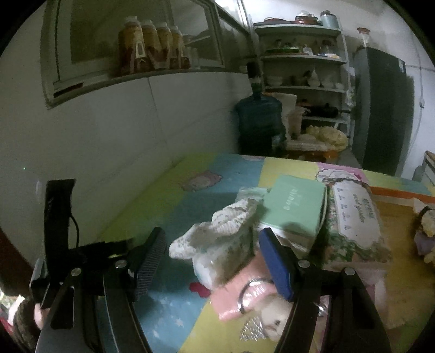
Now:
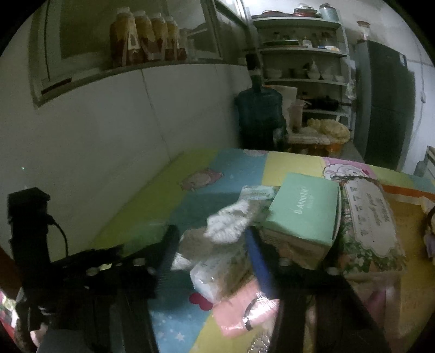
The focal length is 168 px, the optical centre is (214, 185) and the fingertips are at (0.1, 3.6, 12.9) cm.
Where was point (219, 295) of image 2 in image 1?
[217, 281]
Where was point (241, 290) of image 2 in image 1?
[236, 277]
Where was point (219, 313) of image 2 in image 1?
[216, 299]
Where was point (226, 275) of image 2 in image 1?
[223, 262]
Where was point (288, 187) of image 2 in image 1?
[278, 187]
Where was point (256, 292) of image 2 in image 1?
[249, 278]
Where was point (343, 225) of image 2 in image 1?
[328, 221]
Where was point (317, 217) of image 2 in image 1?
[304, 213]
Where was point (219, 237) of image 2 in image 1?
[223, 228]
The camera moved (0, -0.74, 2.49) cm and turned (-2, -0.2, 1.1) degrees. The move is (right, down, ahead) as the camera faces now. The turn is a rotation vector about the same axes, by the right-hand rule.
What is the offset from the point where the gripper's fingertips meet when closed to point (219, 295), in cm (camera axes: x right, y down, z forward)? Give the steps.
Same point in image 1: (217, 281)
Lens distortion: too large to triangulate
Depth ≈ 11.9 cm
Right of the camera ≈ 0.5 cm
Down from the camera ≈ 9.2 cm
Offset = (right, down, depth) − fingertips = (0.5, 9.2, 11.9) − (0.1, 3.6, 12.9) = (0.4, 5.6, -1.0) cm
Would the fingertips close on that exact spot? no
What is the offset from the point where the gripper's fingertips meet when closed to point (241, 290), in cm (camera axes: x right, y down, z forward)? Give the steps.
Same point in image 1: (236, 277)
Lens distortion: too large to triangulate
Depth ≈ 12.4 cm
Right of the camera ≈ 2.4 cm
Down from the camera ≈ 9.2 cm
Offset = (right, down, depth) − fingertips = (2.4, 9.2, 12.4) − (0.1, 3.6, 12.9) = (2.3, 5.6, -0.5) cm
Would the fingertips close on that exact spot? no
